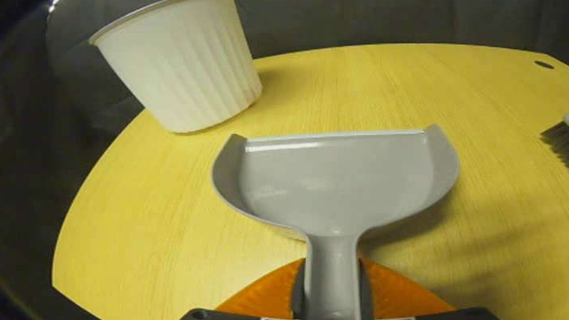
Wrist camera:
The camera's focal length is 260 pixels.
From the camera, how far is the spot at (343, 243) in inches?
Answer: 5.2
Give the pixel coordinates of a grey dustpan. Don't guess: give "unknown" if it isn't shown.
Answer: (337, 180)
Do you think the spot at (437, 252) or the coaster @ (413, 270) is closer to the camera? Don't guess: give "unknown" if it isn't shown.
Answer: unknown
